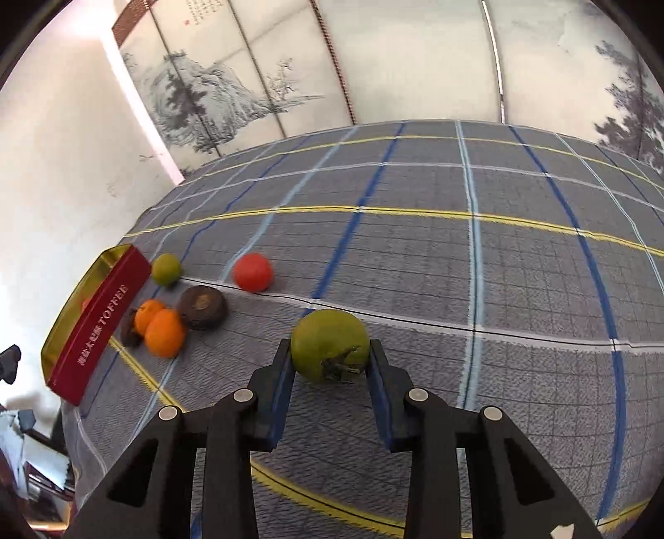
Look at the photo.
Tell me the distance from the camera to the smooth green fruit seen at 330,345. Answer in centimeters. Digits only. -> 10.2
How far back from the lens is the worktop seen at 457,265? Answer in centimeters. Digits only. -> 15.6
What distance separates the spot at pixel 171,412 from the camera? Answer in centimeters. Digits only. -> 6.3
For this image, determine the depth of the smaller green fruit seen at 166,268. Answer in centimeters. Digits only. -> 22.7
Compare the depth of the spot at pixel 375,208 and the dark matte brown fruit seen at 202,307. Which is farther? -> spot at pixel 375,208
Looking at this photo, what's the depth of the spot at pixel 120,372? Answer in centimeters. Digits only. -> 17.7
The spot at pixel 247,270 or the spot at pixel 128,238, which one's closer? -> spot at pixel 247,270
